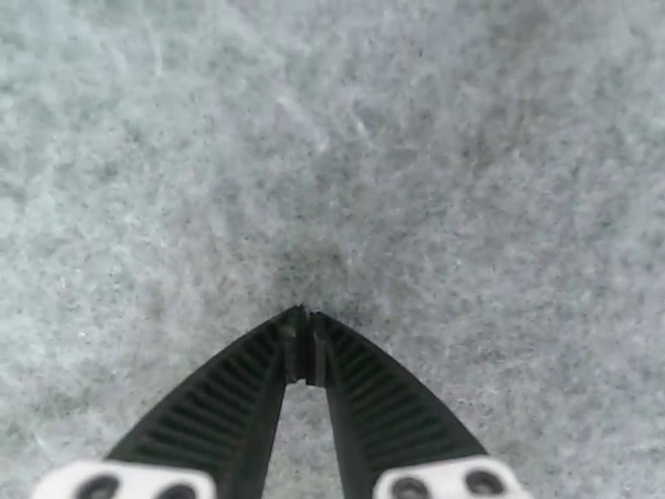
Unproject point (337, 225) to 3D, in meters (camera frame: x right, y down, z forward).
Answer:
(-0.001, -0.006, 0.119)

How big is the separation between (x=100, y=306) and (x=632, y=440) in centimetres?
15.4

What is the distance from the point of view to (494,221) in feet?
0.39

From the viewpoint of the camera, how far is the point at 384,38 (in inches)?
4.30

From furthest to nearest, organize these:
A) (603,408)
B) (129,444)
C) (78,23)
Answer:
(603,408) → (78,23) → (129,444)

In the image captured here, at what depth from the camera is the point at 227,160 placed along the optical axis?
11.6 cm

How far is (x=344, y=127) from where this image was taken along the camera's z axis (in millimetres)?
114

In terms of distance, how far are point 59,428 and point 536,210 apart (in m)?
0.14

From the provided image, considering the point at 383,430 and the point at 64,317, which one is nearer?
the point at 383,430

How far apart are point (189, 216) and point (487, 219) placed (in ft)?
0.25

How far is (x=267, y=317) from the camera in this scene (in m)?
0.12

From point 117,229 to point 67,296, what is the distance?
0.077 ft

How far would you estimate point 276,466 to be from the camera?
13.5cm

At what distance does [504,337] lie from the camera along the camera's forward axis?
12.8 centimetres

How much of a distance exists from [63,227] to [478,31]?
0.11 metres

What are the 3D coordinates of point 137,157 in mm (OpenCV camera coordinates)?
(-50, -23, 115)

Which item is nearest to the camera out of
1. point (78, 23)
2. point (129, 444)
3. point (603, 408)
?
point (129, 444)

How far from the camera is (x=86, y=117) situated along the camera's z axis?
0.371ft

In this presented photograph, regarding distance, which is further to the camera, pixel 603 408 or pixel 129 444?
pixel 603 408

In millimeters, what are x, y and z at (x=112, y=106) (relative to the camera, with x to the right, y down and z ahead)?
(-55, -34, 112)

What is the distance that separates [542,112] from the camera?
0.11m

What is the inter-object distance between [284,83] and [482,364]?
3.54 inches
